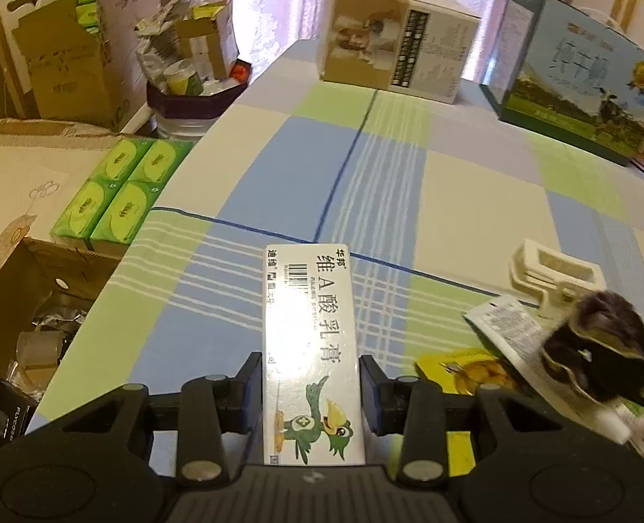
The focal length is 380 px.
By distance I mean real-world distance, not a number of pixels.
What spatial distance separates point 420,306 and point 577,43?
423 millimetres

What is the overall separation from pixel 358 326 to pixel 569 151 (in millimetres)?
448

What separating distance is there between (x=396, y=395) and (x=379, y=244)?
178 mm

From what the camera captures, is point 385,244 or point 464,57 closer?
point 385,244

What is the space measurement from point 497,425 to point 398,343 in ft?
0.490

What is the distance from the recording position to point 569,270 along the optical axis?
0.251 m

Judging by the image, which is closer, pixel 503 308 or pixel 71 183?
pixel 503 308

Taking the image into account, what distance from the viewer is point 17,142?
0.766 metres

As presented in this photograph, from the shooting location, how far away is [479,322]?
9.04 inches

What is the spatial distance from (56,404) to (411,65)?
48.8cm

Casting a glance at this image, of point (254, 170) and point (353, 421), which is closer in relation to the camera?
point (353, 421)

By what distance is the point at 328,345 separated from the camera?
143mm

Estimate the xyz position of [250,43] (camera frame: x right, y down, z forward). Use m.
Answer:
(-0.276, -0.860, 1.298)

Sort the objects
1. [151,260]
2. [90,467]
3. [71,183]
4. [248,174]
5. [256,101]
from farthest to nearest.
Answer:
[71,183] → [256,101] → [248,174] → [151,260] → [90,467]

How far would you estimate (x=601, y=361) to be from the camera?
0.133 m

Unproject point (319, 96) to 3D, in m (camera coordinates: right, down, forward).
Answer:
(-0.003, -0.193, 0.413)

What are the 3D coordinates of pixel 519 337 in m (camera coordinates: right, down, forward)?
(0.126, 0.048, 0.214)

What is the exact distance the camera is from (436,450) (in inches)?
2.58

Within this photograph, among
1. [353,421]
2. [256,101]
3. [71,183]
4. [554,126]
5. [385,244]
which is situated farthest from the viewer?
[71,183]

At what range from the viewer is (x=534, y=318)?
0.816ft

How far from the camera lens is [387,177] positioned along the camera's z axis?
1.075 ft

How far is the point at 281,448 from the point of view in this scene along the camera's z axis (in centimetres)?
12.4

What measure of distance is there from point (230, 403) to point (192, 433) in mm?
29
